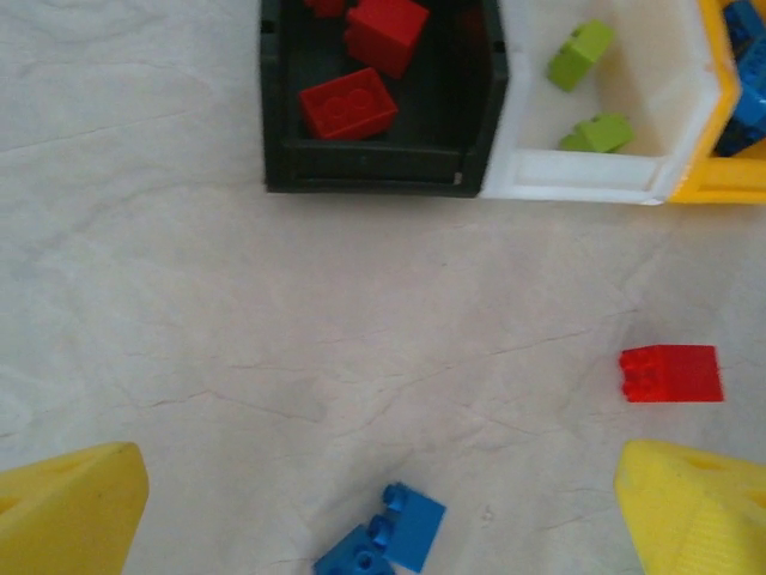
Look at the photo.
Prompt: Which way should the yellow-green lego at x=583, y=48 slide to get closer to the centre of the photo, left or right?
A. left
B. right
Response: A

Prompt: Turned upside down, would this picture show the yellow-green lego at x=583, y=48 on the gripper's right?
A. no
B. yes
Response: A

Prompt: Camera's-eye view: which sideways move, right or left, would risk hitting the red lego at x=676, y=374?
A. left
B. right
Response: B

